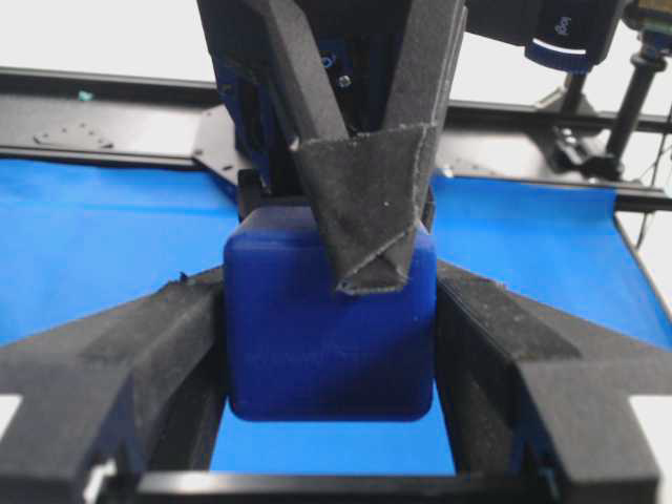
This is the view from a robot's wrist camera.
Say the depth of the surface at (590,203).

61.9 cm

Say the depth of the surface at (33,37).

85.1 cm

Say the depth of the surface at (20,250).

53.1 cm

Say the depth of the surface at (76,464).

6.6 cm

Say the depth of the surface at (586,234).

60.8 cm

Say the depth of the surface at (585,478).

6.5 cm

